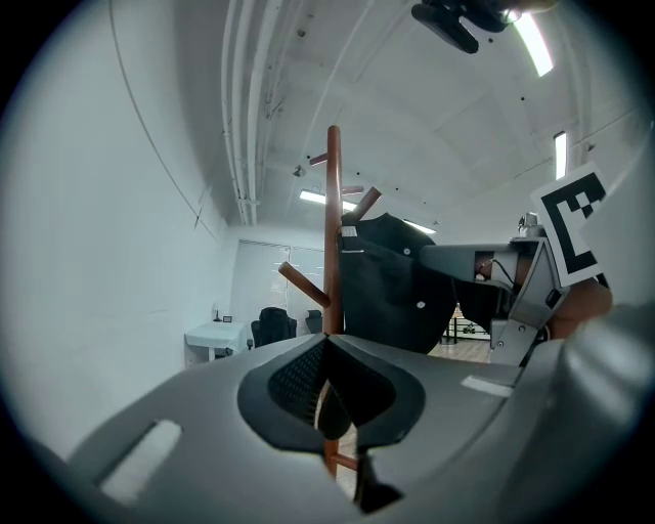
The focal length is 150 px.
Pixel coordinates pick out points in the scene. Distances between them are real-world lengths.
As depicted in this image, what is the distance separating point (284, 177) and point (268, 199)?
68.5 centimetres

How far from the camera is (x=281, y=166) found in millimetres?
2437

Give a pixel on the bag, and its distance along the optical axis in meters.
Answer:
(394,287), 0.153 meters

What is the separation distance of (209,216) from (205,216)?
5.35 inches

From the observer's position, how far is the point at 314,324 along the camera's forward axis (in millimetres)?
2789

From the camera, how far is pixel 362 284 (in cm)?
15.6

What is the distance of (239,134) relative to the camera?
1.085 meters

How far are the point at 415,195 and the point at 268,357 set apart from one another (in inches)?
167.64

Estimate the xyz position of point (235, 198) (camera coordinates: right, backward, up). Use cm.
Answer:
(-133.9, -198.1, 90.9)

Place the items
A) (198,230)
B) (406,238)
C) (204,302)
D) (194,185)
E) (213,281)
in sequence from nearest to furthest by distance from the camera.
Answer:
(406,238)
(194,185)
(198,230)
(204,302)
(213,281)

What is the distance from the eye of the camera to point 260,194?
2.727 meters

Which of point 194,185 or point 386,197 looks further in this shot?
point 386,197

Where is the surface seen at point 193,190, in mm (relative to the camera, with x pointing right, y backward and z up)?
(-1405, -1245, 730)

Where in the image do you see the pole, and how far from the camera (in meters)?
(333, 225), 0.242 meters

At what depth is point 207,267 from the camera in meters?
1.932

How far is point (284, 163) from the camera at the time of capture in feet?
8.003

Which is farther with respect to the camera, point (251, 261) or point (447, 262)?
point (251, 261)

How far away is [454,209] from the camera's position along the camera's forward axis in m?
3.683

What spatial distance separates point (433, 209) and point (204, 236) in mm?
5197
